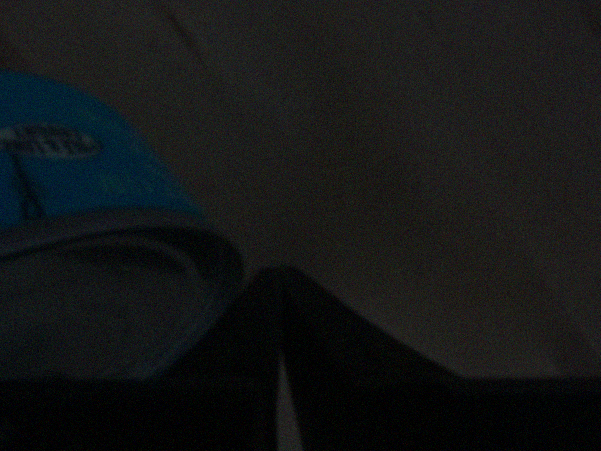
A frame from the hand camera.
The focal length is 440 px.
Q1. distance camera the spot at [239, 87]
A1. Approx. 0.096 m.

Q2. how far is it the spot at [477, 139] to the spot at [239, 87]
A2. Approx. 0.053 m.

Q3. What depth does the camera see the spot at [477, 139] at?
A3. Approx. 0.099 m.

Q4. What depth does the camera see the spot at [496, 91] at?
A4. Approx. 0.096 m.

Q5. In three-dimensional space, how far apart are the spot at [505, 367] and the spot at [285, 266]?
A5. Approx. 0.061 m.

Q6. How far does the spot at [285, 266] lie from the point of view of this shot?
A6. Approx. 0.106 m.

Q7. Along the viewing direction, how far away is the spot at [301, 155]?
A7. Approx. 0.101 m.

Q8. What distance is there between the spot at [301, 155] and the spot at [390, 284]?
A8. Approx. 0.038 m.

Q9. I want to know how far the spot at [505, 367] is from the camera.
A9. Approx. 0.116 m.

